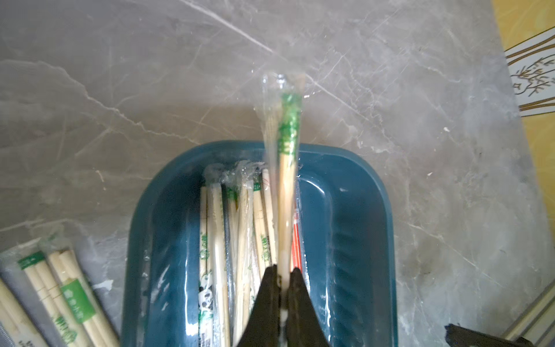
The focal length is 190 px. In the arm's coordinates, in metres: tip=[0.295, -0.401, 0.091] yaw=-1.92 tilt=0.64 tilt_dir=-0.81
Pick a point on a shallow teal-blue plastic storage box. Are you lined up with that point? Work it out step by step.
Shallow teal-blue plastic storage box: pixel (345, 212)
Spot straight below the gripper: (254, 244)
Error right in the picture: about 0.082 m
Error up in the picture: about 0.020 m
Picture right, in the arm's axes = (cos(yaw), sin(yaw)) = (cos(-1.92), sin(-1.92)) = (-0.342, -0.940)
Picture up, in the arm's axes = (-sin(yaw), cos(yaw)) = (0.940, -0.342)
Move = error right * picture right + error up * picture up = 0.082 * (-0.342, -0.940) + 0.020 * (0.940, -0.342) = (-0.009, -0.084) m
Target = tip + move = (0.295, -0.401) + (-0.009, -0.084) = (0.286, -0.485) m
Distance to move = sqrt((-0.009)^2 + (-0.084)^2) = 0.084 m
Lined up (within 0.02 m)? 0.084 >= 0.02, so no
